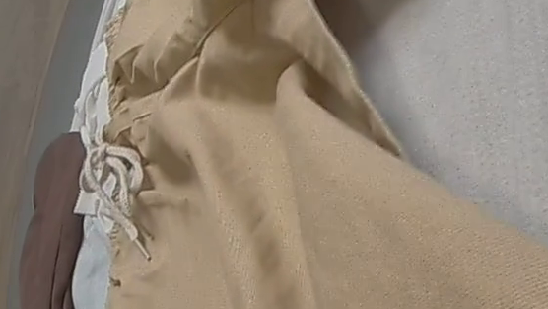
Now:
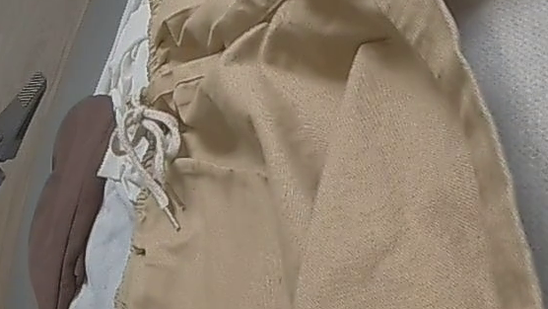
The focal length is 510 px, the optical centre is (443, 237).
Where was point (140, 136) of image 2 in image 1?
[106, 172]
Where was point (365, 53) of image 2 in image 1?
[287, 78]
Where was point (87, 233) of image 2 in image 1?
[71, 269]
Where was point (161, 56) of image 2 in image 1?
[119, 93]
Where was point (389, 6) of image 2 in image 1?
[293, 37]
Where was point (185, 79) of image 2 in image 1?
[140, 115]
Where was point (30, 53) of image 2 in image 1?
[3, 96]
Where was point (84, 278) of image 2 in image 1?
out of view
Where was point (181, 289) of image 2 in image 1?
out of view
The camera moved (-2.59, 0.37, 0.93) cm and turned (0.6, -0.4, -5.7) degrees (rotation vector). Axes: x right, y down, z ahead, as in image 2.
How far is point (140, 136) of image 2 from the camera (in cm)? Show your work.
Match in image 1: (106, 172)
Lens distortion: too large to triangulate
Depth by eye ≈ 34.2 cm
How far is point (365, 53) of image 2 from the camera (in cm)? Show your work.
Match in image 1: (287, 78)
Lens distortion: too large to triangulate
Depth by eye ≈ 18.1 cm
